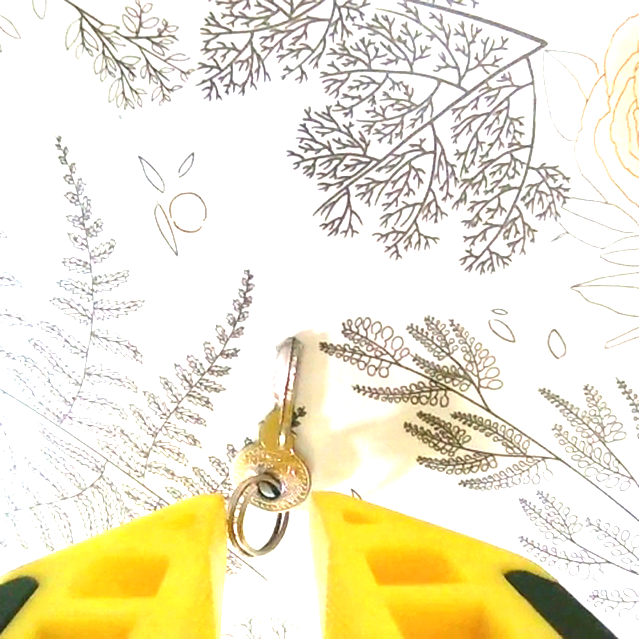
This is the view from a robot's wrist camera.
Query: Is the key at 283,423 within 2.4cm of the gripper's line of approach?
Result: Yes.
